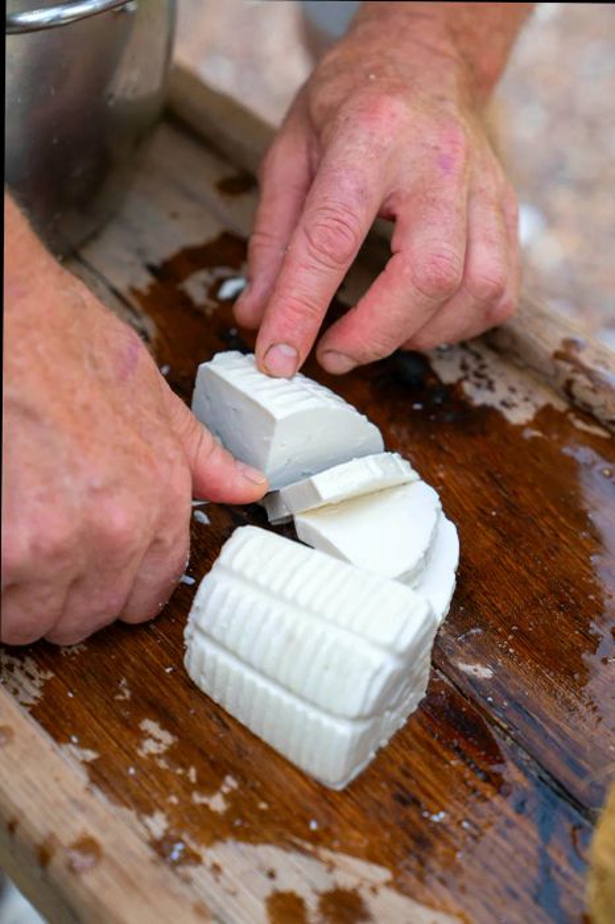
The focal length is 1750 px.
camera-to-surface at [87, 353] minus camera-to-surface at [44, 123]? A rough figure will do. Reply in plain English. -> Estimated -0.10 meters.
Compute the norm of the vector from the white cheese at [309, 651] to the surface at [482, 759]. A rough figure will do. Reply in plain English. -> ~0.07 meters
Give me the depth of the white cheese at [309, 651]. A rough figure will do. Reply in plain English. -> 0.57 meters from the camera.
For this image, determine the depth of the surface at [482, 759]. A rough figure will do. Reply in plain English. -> Estimated at 0.59 meters.
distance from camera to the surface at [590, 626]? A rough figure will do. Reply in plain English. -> It's about 0.64 meters away.
